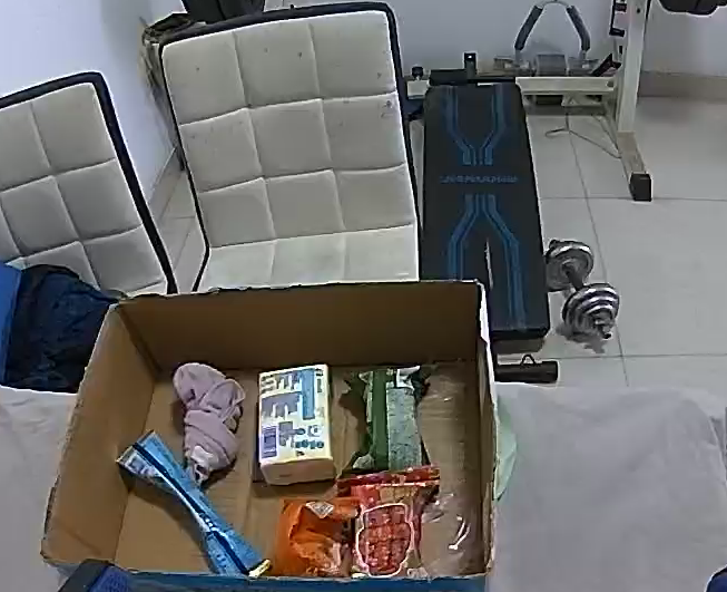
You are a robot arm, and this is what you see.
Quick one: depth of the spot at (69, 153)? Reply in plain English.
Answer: The range from the camera to the spot at (69, 153) is 1011 millimetres.
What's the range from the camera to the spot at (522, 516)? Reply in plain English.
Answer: The camera depth at the spot at (522, 516) is 503 millimetres.
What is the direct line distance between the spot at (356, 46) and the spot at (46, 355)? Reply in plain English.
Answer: Going straight from the spot at (356, 46) to the spot at (46, 355) covers 667 millimetres.
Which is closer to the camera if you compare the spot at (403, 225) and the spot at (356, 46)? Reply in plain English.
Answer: Weighing the spot at (403, 225) against the spot at (356, 46) for camera distance, the nearer is the spot at (356, 46).
